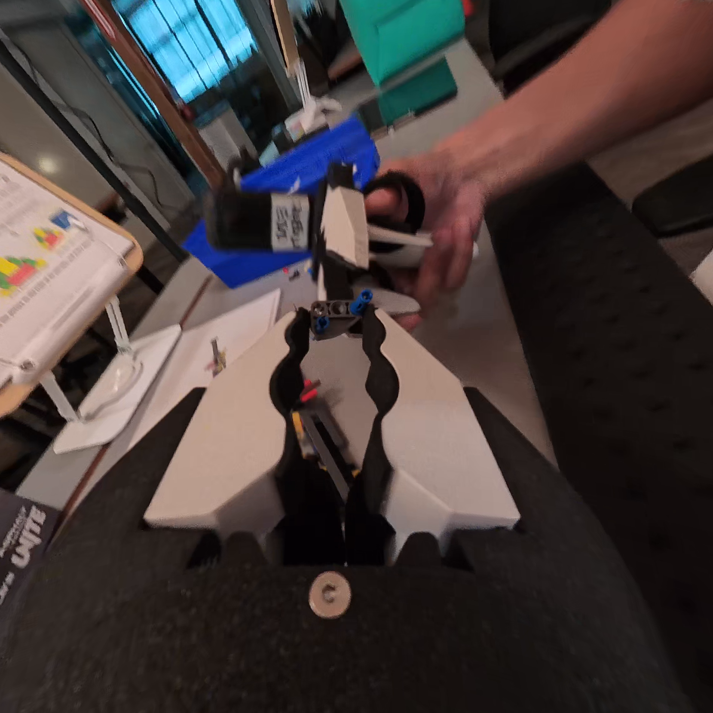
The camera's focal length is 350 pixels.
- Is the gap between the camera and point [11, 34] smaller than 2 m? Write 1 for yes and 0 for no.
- 0
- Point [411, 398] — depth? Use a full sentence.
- Relative to the camera, point [411, 398] sits at a depth of 0.093 m.
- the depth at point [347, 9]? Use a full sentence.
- The image puts point [347, 9] at a depth of 1.058 m.
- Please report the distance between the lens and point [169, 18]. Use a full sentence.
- The image puts point [169, 18] at a depth of 4.767 m.
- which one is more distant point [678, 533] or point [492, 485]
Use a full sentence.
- When point [678, 533] and point [492, 485] are compared by camera distance, the farther is point [678, 533].
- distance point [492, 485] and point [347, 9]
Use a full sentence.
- Measured in 3D, the distance from point [492, 485] to point [347, 9] is 1.476 m.
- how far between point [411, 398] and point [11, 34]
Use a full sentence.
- The real-world distance between point [411, 398] and point [11, 34] is approximately 6.200 m.
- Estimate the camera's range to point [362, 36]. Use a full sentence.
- Point [362, 36] has a depth from the camera of 1.038 m.
